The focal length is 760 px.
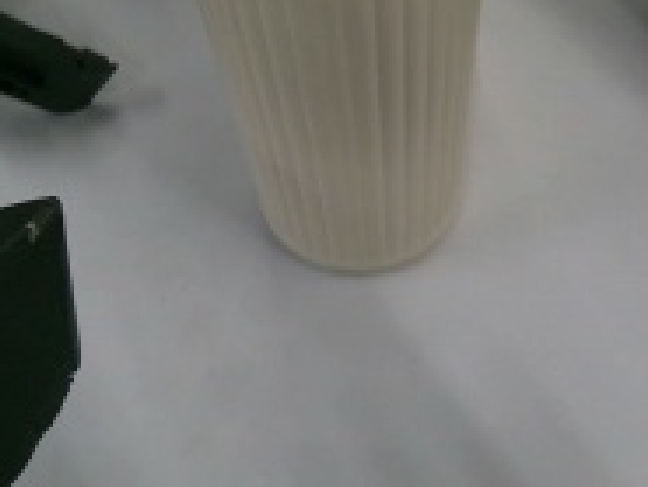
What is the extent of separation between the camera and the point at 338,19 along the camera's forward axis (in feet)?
0.43

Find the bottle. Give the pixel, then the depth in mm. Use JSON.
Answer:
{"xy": [352, 22], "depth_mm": 133}

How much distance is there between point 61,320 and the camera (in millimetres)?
85

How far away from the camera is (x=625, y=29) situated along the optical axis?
0.764ft

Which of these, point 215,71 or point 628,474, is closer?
point 628,474

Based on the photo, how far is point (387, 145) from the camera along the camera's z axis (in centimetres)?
16.3

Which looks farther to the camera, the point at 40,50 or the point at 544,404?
the point at 40,50

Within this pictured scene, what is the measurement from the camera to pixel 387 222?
0.609ft

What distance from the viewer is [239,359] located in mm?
196

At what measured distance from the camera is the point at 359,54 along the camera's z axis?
0.14 m

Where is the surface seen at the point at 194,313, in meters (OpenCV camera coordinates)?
(-0.033, 0.018, 0.203)

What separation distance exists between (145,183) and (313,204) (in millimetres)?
67

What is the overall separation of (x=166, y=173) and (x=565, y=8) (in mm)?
138

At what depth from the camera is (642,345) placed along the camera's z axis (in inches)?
7.34

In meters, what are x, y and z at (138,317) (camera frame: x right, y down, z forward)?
(-0.048, 0.019, 0.204)

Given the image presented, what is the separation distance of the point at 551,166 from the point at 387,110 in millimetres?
80

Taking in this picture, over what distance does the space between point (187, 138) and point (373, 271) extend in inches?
2.87

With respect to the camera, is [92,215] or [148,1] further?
[148,1]
